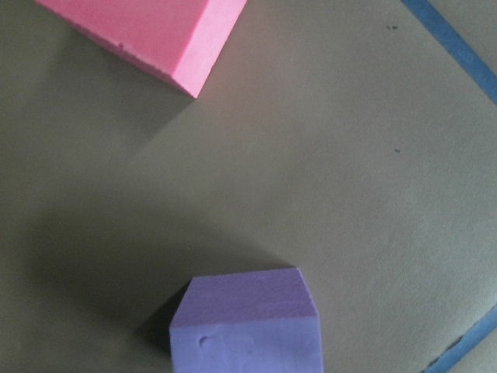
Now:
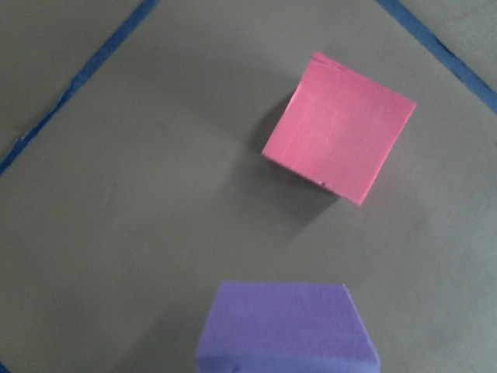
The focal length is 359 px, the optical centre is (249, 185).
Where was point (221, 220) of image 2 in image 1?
[43, 130]
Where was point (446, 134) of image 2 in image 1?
[326, 15]
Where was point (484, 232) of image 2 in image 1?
[370, 142]
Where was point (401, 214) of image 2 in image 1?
[271, 120]
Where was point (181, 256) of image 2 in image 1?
out of view
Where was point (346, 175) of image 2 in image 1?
[152, 31]
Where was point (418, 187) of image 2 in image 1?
[291, 85]
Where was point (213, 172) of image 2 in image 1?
[30, 66]
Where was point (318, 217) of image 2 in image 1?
[167, 125]
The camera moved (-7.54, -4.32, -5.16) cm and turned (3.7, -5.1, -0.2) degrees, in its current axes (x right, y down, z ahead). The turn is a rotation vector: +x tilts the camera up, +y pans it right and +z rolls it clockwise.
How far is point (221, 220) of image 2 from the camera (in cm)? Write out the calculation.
Match in image 1: (43, 130)
Lens distortion: small
Corrected for the turn = (43, 130) rotated by (-3.7, 5.1, 0.2) degrees = (85, 155)
Parallax in x = 85 - 221 = -136 px
Pixels from centre = 85 - 249 = -164 px
Depth = (focal length * move right - pixels from centre * move ahead) / parallax = (359 * (-7.54) - (-164) * (-5.16)) / (-136) = (-2706.86 - 846.24) / (-136) = -3553.1 / (-136) = 26.1 cm
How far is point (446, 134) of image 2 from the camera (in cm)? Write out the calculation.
Match in image 1: (326, 15)
Lens distortion: small
Corrected for the turn = (326, 15) rotated by (-3.7, 5.1, 0.2) degrees = (358, 39)
Parallax in y = 39 - 134 = -95 px
Pixels from centre = 39 - 185 = -146 px
Depth = (focal length * move down - pixels from centre * move ahead) / parallax = (359 * (-4.32) - (-146) * (-5.16)) / (-95) = (-1550.88 - 753.36) / (-95) = -2304.24 / (-95) = 24.3 cm
